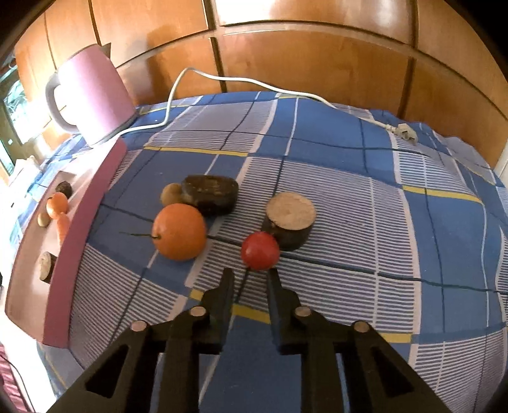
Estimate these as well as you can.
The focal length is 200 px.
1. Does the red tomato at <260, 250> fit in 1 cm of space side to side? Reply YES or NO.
NO.
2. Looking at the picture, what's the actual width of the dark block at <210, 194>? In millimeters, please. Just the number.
44
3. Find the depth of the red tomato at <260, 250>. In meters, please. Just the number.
0.116
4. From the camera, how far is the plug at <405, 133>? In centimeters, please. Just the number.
19.1
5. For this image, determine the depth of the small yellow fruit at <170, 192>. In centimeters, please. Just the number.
15.6
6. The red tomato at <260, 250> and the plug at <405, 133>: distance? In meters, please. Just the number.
0.270
